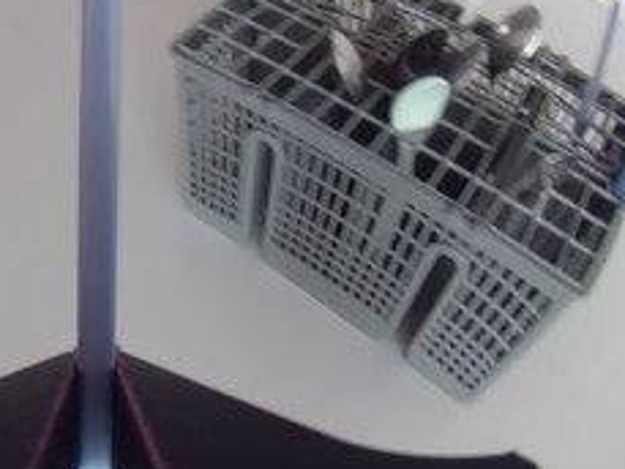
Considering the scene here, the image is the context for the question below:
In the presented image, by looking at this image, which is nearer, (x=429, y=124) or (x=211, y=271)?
(x=429, y=124)

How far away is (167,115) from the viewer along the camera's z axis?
1.381 ft

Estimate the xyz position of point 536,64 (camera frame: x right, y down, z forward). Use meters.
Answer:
(0.127, -0.087, 0.315)

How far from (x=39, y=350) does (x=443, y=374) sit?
0.217 metres

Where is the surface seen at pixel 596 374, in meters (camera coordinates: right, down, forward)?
(0.183, 0.085, 0.352)

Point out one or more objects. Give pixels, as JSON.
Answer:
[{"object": "blue utensil", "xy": [96, 47]}]

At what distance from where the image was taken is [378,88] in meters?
0.283

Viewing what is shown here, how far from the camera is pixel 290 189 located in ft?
0.998

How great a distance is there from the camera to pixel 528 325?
0.862ft

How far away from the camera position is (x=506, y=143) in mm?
273

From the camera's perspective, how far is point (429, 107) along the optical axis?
10.01 inches

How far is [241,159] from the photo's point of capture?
31.0 centimetres

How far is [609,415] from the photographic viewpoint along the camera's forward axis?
338 mm

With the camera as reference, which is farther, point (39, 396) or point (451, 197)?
point (451, 197)

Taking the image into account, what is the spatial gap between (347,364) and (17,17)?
39.8 centimetres

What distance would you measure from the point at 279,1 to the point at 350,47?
69mm

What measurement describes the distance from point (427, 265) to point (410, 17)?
13.5cm

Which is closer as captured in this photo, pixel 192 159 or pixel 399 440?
pixel 399 440
